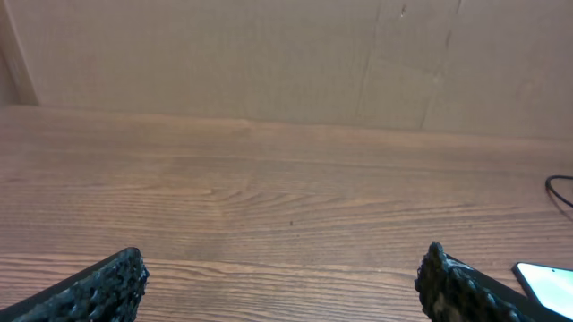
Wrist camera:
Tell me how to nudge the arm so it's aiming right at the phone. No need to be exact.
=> 266 millimetres right; 168 millimetres down
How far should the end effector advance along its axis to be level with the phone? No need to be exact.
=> Approx. 141 millimetres
